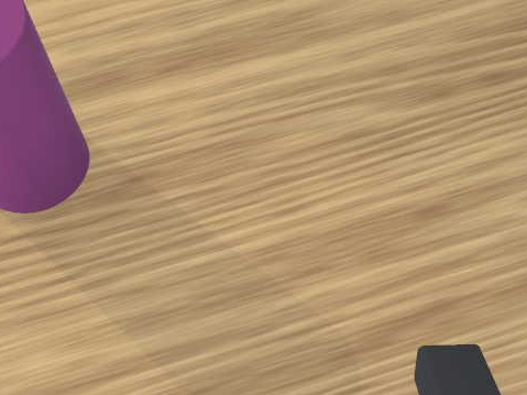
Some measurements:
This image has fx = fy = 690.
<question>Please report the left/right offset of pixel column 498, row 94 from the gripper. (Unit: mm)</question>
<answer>Right: 100 millimetres</answer>
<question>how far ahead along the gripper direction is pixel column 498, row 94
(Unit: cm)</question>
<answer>16 centimetres</answer>
